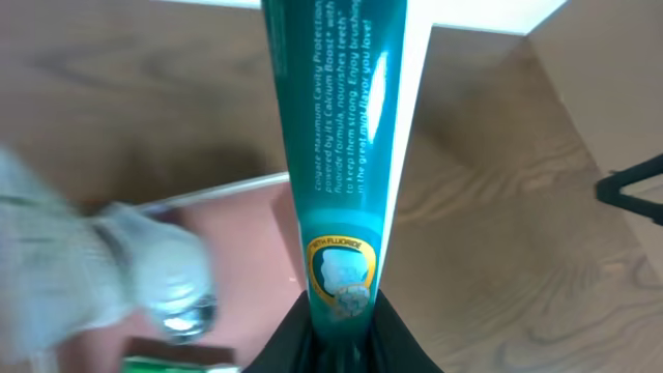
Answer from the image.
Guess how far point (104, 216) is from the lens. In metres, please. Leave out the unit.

0.301

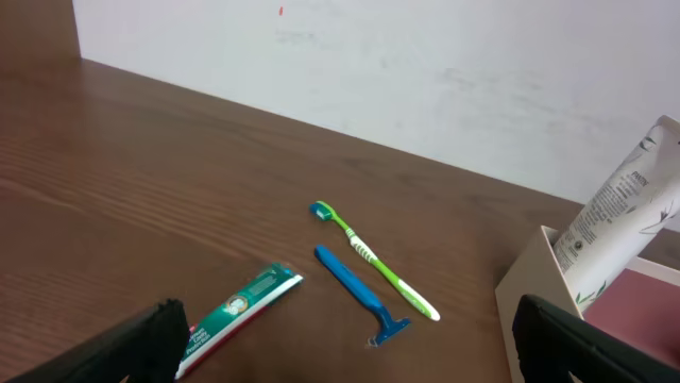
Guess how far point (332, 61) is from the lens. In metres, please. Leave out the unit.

0.558

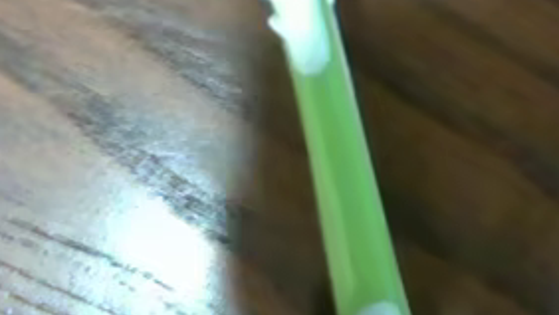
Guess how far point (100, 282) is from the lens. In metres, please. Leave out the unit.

0.100

